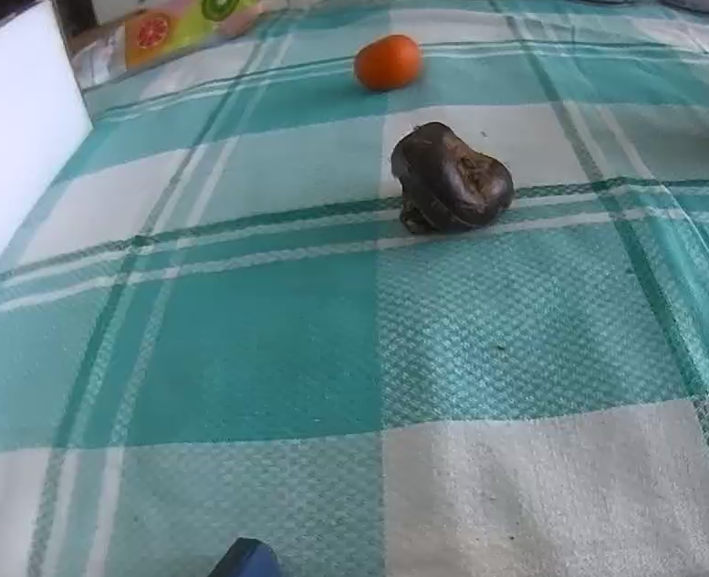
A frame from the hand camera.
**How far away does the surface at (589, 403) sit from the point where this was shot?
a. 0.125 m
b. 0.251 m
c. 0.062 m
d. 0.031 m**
a

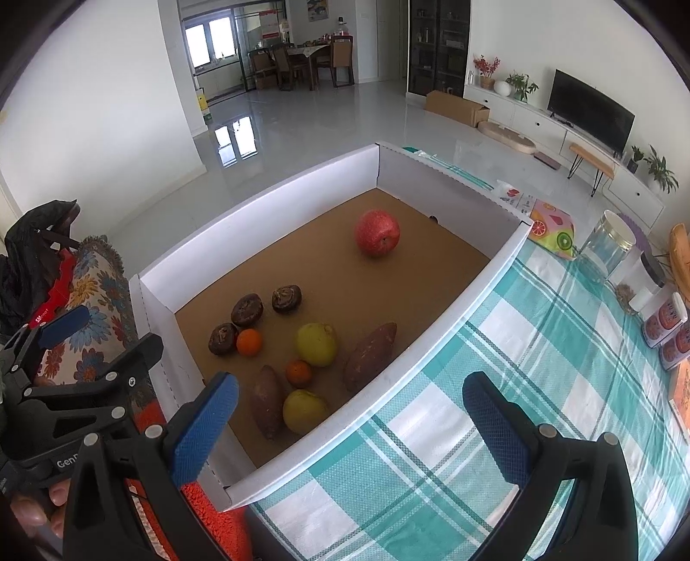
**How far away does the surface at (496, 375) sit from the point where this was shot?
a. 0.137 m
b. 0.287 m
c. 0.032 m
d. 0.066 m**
b

